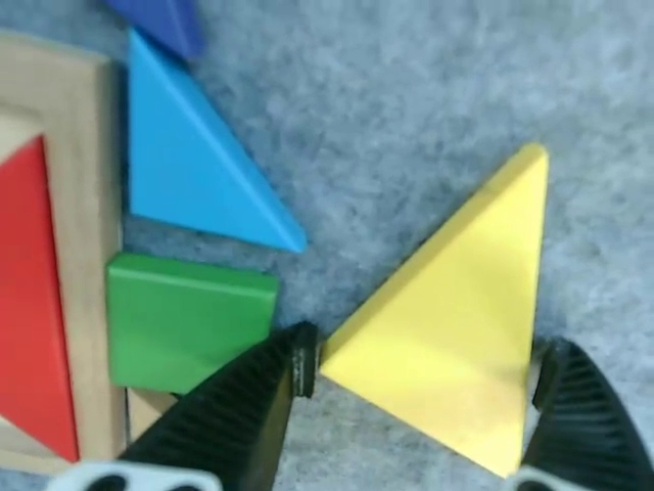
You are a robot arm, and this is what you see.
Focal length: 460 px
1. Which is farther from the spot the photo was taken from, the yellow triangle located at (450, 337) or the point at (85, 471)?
The yellow triangle located at (450, 337).
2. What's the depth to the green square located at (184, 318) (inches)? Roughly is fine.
Around 4 in.
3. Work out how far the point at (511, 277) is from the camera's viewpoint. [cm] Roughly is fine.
Roughly 9 cm.
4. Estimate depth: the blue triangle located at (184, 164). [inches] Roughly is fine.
Close to 3 in.
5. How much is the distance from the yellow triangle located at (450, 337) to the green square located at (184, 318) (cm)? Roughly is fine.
They're about 6 cm apart.
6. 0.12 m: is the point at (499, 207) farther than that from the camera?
Nope
